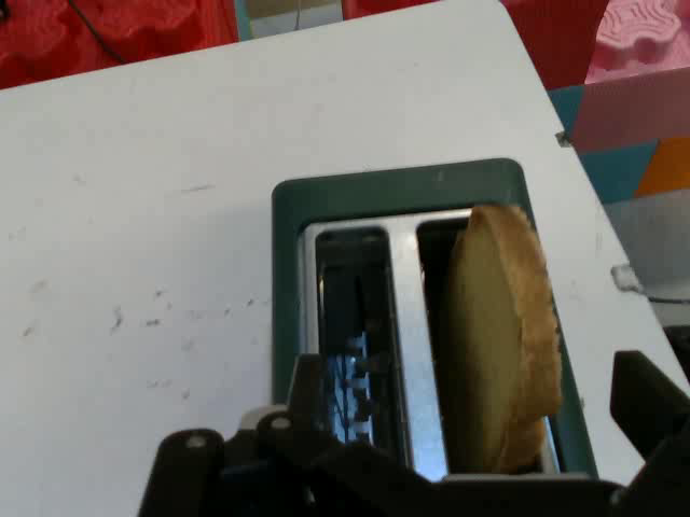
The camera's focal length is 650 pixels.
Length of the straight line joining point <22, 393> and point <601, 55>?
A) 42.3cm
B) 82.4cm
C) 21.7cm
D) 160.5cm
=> B)
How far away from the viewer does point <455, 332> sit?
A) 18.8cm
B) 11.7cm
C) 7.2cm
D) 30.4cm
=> D)
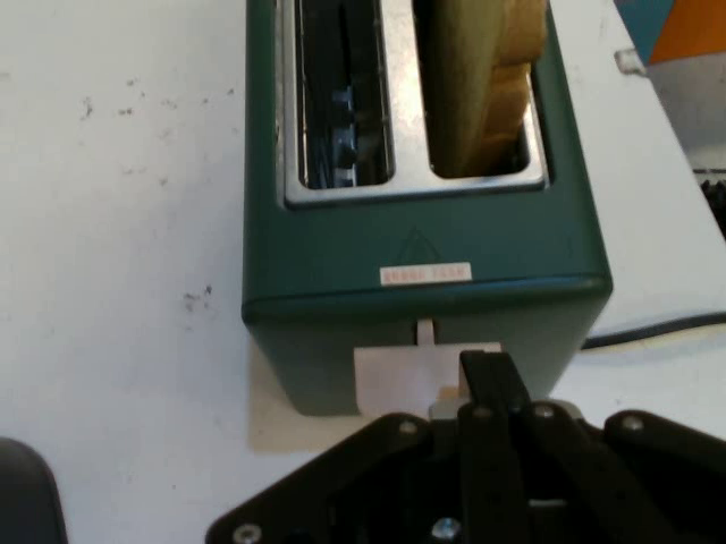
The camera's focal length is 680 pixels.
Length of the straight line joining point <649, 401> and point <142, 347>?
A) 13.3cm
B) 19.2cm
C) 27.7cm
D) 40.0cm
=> C)
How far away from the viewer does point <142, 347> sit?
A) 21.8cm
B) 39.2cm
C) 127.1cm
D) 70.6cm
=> B)
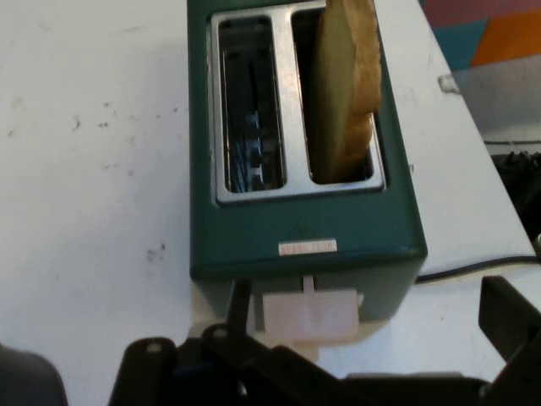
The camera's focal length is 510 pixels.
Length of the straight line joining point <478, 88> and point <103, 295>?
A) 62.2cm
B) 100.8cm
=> B)
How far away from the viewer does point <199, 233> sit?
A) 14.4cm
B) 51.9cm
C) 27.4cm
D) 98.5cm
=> C)
